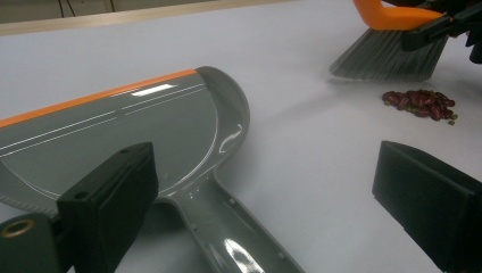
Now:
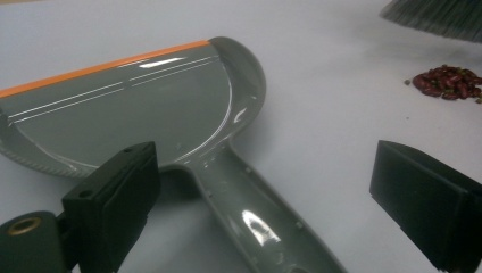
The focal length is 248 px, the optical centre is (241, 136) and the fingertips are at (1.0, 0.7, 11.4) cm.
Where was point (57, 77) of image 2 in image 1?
[48, 108]
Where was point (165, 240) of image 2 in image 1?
out of view
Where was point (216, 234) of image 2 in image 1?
[201, 268]
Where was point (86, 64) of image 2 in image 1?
[80, 93]
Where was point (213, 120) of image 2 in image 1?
[199, 149]
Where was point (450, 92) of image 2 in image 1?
[425, 114]
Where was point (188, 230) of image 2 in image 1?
[173, 263]
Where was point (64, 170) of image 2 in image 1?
[50, 207]
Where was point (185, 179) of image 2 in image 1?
[170, 212]
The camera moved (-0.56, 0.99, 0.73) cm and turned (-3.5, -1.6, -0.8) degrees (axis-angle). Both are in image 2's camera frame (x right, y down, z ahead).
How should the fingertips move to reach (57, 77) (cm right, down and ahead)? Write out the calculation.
Same point in image 1: (48, 108)
Lens distortion: small
Corrected for the turn = (48, 108) rotated by (3.5, 1.6, 0.8) degrees = (58, 91)
Parallax in y = 91 - 77 = 14 px
Pixels from centre = 91 - 136 = -45 px
Depth = (focal length × move down - pixels from centre × move ahead) / parallax = (248 × 0.99 - (-45) × 0.73) / 14 = (245.52 - (-32.85)) / 14 = 278.37 / 14 = 19.9 cm
Right of the camera ≈ -14.9 cm
Down from the camera ≈ -4.8 cm
Offset = (right, down, depth) - fingertips = (-14.9, -4.8, 19.9) - (1.0, 0.7, 11.4) = (-15.9, -5.5, 8.5) cm
Would closing now pinch that exact spot? no
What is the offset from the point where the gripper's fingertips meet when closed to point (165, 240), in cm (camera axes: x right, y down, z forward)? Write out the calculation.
Same point in image 1: out of view, so can't triangulate
Depth ≈ 12.9 cm
Right of the camera = (x - centre x) × depth / focal length = (165 - 241) × 12.9 / 248 = -4.0 cm
Down from the camera = (y - centre y) × depth / focal length = (240 - 136) × 12.9 / 248 = 5.4 cm
Offset = (right, down, depth) - fingertips = (-4.0, 5.4, 12.9) - (1.0, 0.7, 11.4) = (-5.0, 4.7, 1.5) cm
Would closing now pinch that exact spot? no
